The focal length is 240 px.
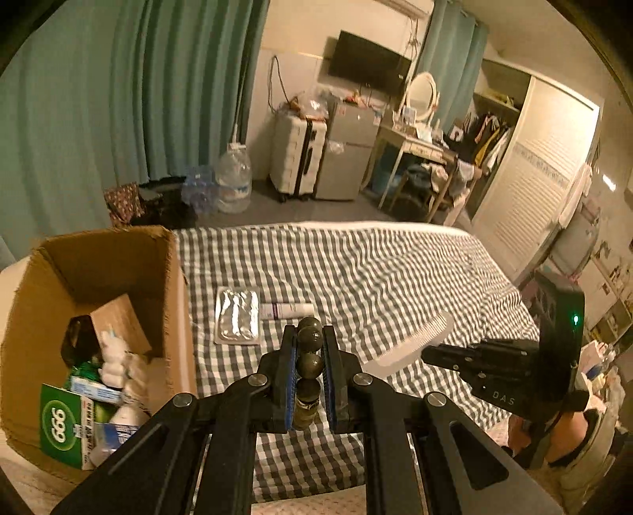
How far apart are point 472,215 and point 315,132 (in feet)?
6.129

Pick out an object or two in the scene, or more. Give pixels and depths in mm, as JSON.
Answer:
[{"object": "translucent white plastic comb", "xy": [412, 341], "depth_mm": 213}, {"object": "silver foil blister pack", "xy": [237, 317], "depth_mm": 345}, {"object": "small white tube", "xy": [287, 310], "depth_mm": 372}]

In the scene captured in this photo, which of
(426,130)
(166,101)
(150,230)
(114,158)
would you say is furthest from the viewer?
(426,130)

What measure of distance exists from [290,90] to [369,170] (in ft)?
3.291

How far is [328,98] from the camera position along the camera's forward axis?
56.07 inches

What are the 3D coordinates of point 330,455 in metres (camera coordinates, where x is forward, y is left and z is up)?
(0.243, -0.032, -0.231)

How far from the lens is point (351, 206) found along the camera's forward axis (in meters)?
1.861

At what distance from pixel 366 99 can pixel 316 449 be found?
2187mm

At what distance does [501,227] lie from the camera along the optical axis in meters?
1.724

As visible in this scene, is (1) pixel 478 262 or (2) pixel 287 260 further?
(1) pixel 478 262

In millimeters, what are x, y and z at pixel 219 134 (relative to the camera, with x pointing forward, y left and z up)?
(1566, 654, 1045)

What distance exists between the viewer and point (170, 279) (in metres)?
0.207

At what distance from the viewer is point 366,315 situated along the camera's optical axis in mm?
401

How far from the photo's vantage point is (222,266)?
0.393 metres

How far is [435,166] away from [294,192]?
1081 mm

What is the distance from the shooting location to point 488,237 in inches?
74.15

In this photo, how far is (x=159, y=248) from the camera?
250 mm

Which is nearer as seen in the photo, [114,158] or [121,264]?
[121,264]
